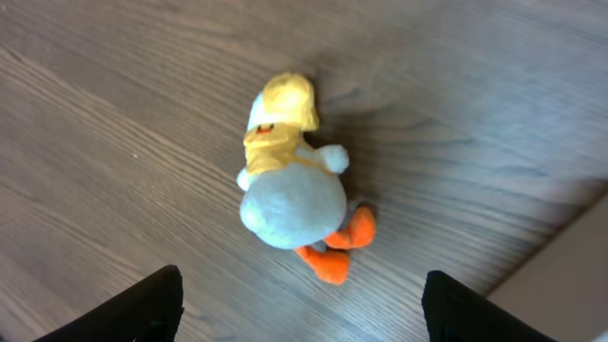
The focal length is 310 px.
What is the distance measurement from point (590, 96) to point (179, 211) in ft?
1.176

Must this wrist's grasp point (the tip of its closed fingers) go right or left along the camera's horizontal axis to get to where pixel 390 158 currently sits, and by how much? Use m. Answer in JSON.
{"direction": "right", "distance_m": 0.070}

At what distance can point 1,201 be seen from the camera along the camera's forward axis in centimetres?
41.7

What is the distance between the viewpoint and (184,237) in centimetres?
33.0

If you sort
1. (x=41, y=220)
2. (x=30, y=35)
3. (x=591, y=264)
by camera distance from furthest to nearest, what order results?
(x=41, y=220) → (x=30, y=35) → (x=591, y=264)

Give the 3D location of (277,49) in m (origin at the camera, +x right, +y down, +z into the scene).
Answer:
(-0.024, -0.105, 0.264)

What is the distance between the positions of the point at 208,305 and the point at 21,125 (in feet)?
1.064

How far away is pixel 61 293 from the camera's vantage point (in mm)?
411

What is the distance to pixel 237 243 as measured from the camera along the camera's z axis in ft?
1.017

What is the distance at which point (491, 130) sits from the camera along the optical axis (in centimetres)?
22.4

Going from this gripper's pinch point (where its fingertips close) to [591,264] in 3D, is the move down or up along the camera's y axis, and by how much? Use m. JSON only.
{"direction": "down", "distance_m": 0.021}

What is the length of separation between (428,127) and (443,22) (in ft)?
0.250

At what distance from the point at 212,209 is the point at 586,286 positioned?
0.290 meters

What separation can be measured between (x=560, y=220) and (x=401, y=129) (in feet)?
0.427

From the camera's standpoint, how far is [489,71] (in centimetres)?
21.8

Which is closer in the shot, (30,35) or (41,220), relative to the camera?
(30,35)

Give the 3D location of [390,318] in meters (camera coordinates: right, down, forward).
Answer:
(0.076, 0.130, 0.273)

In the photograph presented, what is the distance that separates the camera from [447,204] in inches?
9.54

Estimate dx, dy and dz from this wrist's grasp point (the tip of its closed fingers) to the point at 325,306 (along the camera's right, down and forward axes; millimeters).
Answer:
(20, 93, 196)

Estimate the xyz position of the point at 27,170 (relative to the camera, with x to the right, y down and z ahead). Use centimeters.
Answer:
(-35.7, -0.2, 39.1)

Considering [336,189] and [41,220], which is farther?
[41,220]

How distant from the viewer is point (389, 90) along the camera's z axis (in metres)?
0.241

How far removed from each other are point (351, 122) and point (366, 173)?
0.145ft

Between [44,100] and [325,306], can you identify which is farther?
[44,100]

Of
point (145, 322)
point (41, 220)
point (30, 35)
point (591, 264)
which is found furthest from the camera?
point (41, 220)

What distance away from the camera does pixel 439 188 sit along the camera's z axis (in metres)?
0.242

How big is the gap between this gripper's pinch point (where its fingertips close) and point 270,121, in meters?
0.158
